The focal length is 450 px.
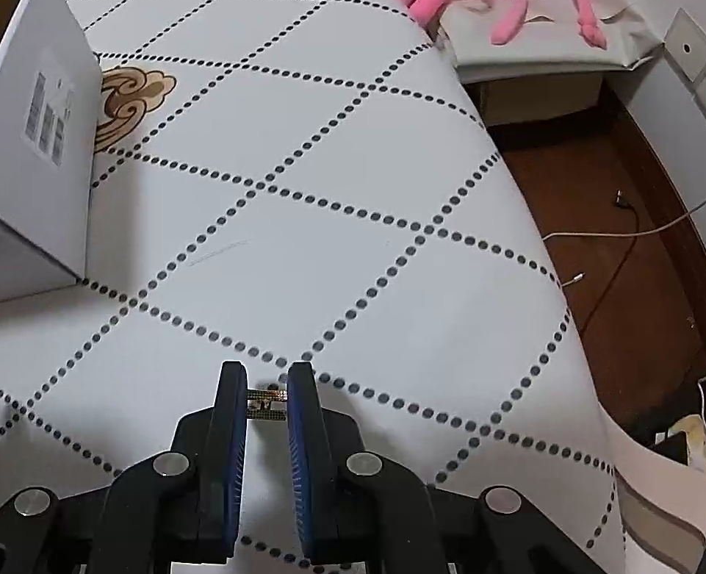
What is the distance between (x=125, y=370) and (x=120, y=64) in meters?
0.156

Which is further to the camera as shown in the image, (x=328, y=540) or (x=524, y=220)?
(x=524, y=220)

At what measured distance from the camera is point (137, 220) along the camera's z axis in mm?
158

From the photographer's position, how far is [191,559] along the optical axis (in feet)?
0.201

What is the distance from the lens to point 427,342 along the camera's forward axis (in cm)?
14.1

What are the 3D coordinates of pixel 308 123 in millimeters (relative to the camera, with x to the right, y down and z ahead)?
(-16, -64, 170)

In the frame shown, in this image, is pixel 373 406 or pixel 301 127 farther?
pixel 301 127

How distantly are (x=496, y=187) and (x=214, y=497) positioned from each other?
0.136 meters

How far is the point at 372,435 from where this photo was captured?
0.133m

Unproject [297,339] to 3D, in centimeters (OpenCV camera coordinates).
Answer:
(-1.7, 1.7, 14.3)

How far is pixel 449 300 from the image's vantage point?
14.5 cm

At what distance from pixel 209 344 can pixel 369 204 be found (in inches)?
2.84

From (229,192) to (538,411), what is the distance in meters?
0.131

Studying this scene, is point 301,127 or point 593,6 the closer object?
point 301,127

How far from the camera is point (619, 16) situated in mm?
496

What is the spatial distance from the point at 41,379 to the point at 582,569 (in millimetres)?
173

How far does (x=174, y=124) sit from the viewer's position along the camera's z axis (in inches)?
6.79

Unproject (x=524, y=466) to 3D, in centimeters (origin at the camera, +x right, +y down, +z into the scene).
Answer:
(5.6, 5.5, 12.7)

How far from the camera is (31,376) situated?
0.137 meters

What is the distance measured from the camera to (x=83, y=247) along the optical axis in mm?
150

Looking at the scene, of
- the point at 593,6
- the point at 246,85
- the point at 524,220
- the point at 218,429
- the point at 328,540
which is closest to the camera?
the point at 328,540

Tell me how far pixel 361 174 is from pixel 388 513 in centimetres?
12.2

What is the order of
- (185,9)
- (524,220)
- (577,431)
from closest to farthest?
(577,431)
(524,220)
(185,9)
